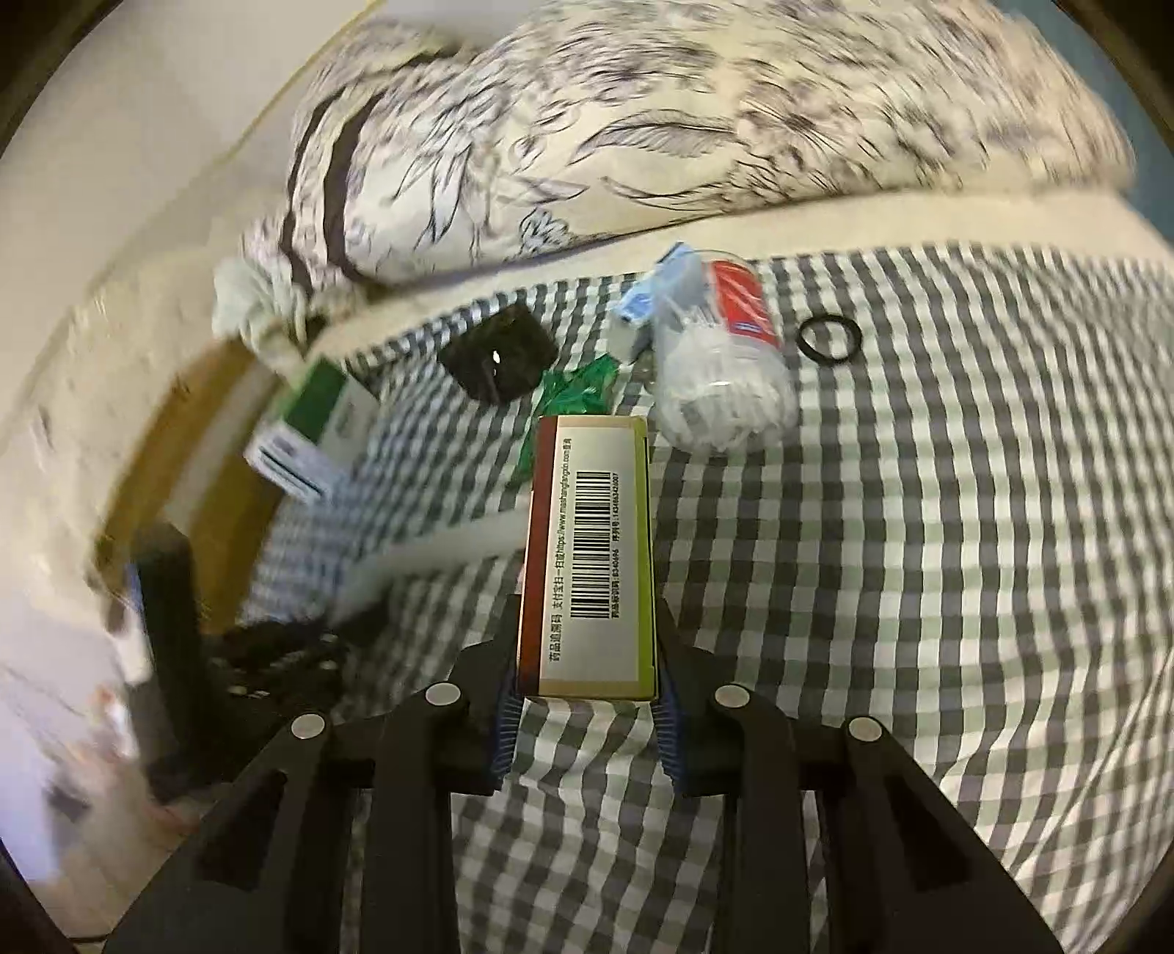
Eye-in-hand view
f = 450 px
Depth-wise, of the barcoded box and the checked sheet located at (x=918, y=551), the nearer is the barcoded box.
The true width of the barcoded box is 2.7 cm.
